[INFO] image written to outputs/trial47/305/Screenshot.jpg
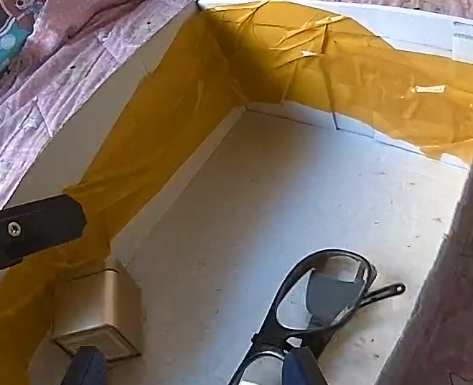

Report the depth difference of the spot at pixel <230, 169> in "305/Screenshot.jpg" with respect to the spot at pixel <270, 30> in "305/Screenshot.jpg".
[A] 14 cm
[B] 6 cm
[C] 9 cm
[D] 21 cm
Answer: [B]
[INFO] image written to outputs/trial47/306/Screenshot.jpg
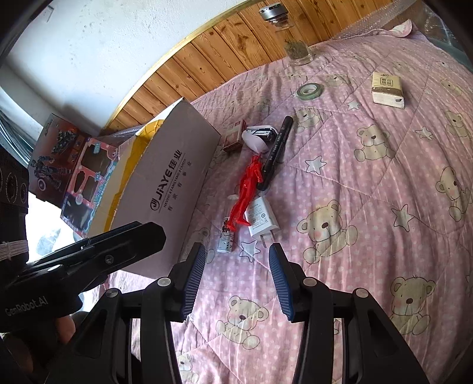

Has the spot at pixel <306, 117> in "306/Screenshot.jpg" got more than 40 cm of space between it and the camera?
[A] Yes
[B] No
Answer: [B]
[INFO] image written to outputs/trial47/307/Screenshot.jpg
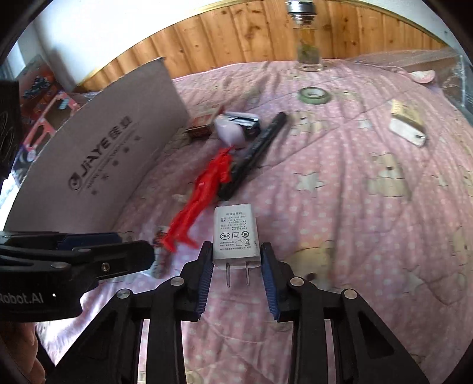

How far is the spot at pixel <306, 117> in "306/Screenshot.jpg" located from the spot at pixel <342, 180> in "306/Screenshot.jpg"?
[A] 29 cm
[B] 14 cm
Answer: [B]
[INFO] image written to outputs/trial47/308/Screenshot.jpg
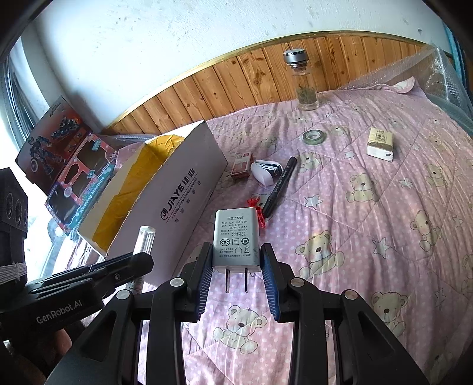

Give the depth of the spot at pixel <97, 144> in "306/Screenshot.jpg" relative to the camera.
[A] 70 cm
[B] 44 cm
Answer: [A]
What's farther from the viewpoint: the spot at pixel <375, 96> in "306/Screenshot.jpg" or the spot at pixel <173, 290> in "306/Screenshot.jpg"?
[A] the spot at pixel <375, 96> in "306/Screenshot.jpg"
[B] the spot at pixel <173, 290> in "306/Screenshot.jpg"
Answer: [A]
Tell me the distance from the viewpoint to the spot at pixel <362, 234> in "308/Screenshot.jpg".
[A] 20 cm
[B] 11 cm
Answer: [A]
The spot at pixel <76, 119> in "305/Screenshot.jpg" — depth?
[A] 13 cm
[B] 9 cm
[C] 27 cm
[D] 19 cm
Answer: [C]
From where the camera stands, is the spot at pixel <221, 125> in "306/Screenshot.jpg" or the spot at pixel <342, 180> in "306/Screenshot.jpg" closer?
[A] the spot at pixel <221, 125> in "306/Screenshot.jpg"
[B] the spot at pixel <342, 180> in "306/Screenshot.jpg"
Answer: [B]
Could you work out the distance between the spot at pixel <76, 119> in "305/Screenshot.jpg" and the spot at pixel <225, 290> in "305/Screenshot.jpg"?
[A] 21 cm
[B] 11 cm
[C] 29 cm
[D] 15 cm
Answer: [D]
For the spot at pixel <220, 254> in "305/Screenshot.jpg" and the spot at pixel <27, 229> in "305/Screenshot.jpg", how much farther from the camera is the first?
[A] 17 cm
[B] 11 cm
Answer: [A]
